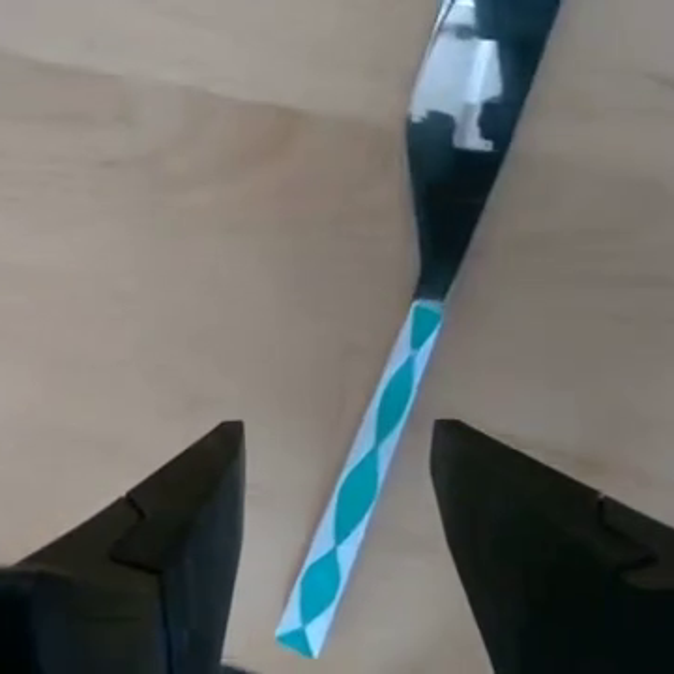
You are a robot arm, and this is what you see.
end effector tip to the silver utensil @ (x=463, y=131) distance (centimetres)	6.0
